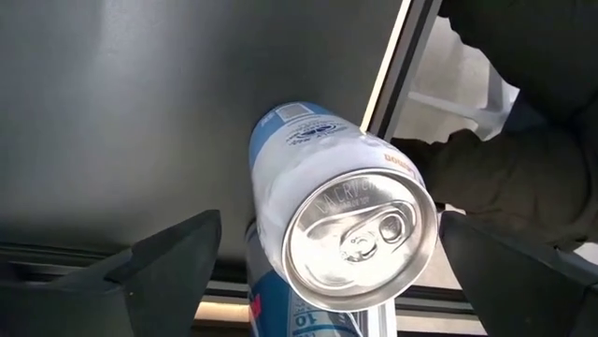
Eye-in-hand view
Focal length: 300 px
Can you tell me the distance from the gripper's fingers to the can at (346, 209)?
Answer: ~1.3 cm.
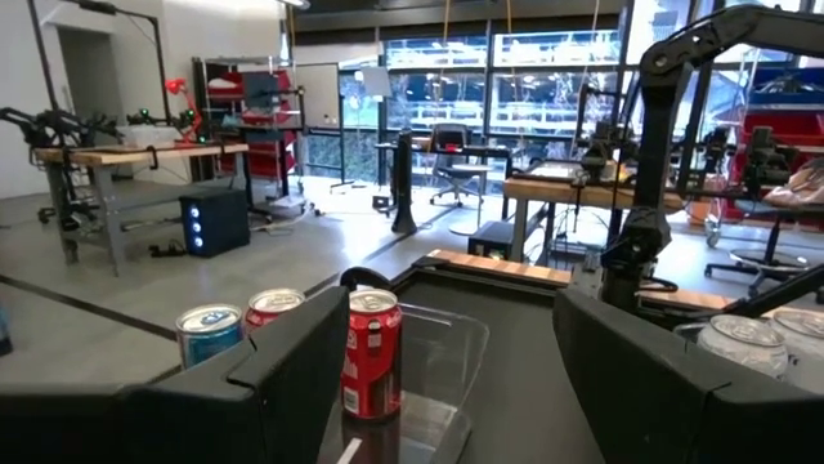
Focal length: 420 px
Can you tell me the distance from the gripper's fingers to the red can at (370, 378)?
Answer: ~32.7 cm.
